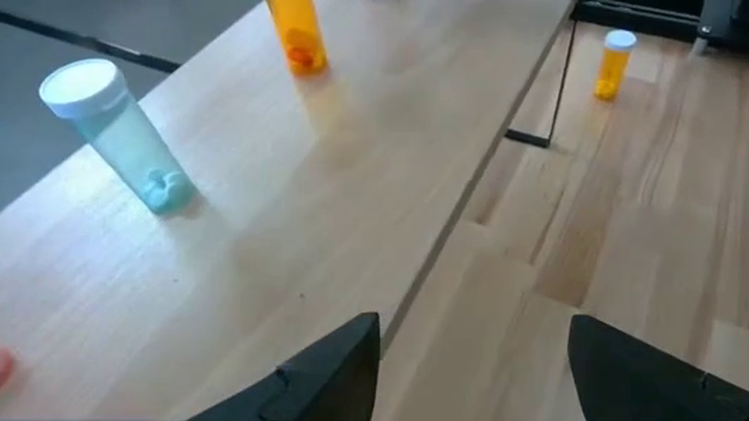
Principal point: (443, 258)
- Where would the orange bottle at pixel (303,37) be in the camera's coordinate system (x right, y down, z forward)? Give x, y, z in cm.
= (-7.6, -12.0, 24.8)
